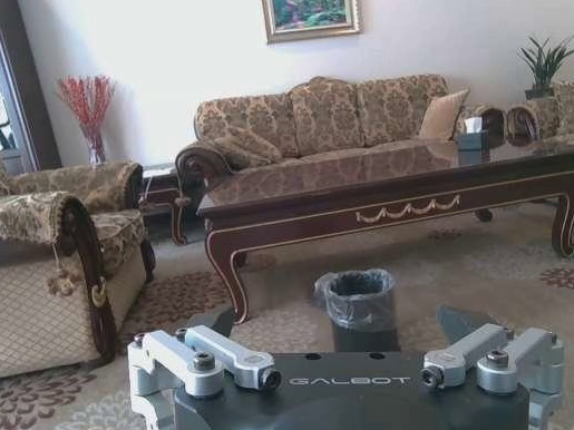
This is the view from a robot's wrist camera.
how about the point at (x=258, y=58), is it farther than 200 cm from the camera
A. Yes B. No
A
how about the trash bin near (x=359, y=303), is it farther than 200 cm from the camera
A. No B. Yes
A
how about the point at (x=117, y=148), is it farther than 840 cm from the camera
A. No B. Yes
A
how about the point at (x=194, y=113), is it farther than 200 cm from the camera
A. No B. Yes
B
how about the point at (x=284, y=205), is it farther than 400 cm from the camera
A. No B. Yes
A
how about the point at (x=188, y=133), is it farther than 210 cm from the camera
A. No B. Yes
B
